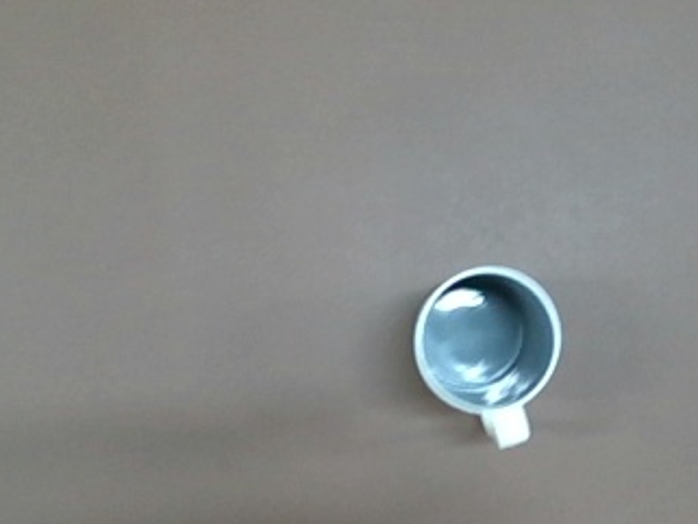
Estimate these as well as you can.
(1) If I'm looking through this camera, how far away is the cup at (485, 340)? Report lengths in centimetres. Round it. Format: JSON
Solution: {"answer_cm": 56}
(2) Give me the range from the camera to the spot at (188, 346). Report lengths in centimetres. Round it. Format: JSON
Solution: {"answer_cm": 58}
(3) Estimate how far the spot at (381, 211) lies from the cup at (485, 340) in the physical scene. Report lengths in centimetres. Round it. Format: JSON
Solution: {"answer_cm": 11}
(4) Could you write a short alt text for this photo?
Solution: Top-down view of a mug with a blue-grey interior on a plain grey-brown surface.
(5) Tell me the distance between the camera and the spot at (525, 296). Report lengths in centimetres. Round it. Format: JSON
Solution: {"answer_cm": 51}
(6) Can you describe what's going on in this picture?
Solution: A single white-rimmed mug sits on a plain grey-brown surface, seen from above. Its inside is a glossy blue-grey with bright reflections, and its handle points toward the bottom of the photo. The rest of the surface is bare.
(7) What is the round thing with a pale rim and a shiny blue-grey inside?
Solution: It is a mug with a handle, seen from above.
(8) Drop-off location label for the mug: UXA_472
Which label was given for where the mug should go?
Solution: UXA_472
